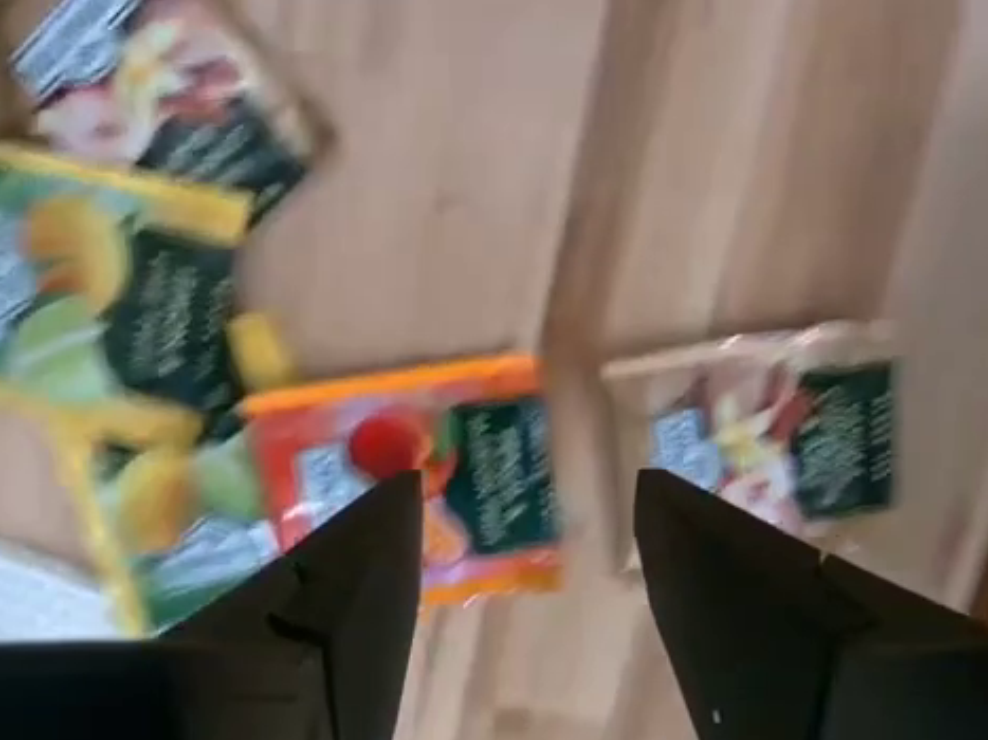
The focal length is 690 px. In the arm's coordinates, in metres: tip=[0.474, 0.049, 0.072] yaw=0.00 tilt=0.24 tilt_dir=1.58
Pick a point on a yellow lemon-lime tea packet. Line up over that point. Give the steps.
Yellow lemon-lime tea packet: at (85, 273)
Where the gripper would land: (518, 413)
Offset right in the picture ≈ -0.106 m
Offset up in the picture ≈ 0.036 m
Picture right, in the arm's axes = (cos(yaw), sin(yaw)) = (cos(0.00), sin(0.00)) = (1.000, 0.000)
Picture up, in the arm's axes = (-sin(yaw), cos(yaw)) = (0.000, 1.000)
Move = offset right × picture right + offset up × picture up = -0.106 × (1.000, 0.000) + 0.036 × (0.000, 1.000) = (-0.106, 0.036) m
New position = tip + move = (0.474, 0.049) + (-0.106, 0.036) = (0.368, 0.085) m
Length of the move = √((-0.106)² + 0.036²) = 0.112 m
Already lined up (within 0.02 m)? 0.112 ≥ 0.02, so no
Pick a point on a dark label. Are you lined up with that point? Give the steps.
Dark label: at (498, 493)
Where the gripper would land: (518, 413)
Offset right in the picture ≈ -0.005 m
Offset up in the picture ≈ -0.021 m
Picture right, in the arm's axes = (cos(yaw), sin(yaw)) = (cos(0.00), sin(0.00)) = (1.000, 0.000)
Picture up, in the arm's axes = (-sin(yaw), cos(yaw)) = (0.000, 1.000)
Move = offset right × picture right + offset up × picture up = -0.005 × (1.000, 0.000) + (-0.021) × (0.000, 1.000) = (-0.005, -0.021) m
New position = tip + move = (0.474, 0.049) + (-0.005, -0.021) = (0.469, 0.028) m
Length of the move = √((-0.005)² + (-0.021)²) = 0.022 m
Lined up (within 0.02 m)? 0.022 ≥ 0.02, so no
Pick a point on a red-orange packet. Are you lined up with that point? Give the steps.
Red-orange packet: at (447, 419)
Where the gripper would land: (518, 413)
Offset right in the picture ≈ -0.019 m
Offset up in the picture ≈ -0.001 m
Picture right, in the arm's axes = (cos(yaw), sin(yaw)) = (cos(0.00), sin(0.00)) = (1.000, 0.000)
Picture up, in the arm's axes = (-sin(yaw), cos(yaw)) = (0.000, 1.000)
Move = offset right × picture right + offset up × picture up = -0.019 × (1.000, 0.000) + (-0.001) × (0.000, 1.000) = (-0.019, -0.001) m
New position = tip + move = (0.474, 0.049) + (-0.019, -0.001) = (0.455, 0.048) m
Length of the move = √((-0.019)² + (-0.001)²) = 0.019 m
Lined up (within 0.02 m)? 0.019 < 0.02, so yes
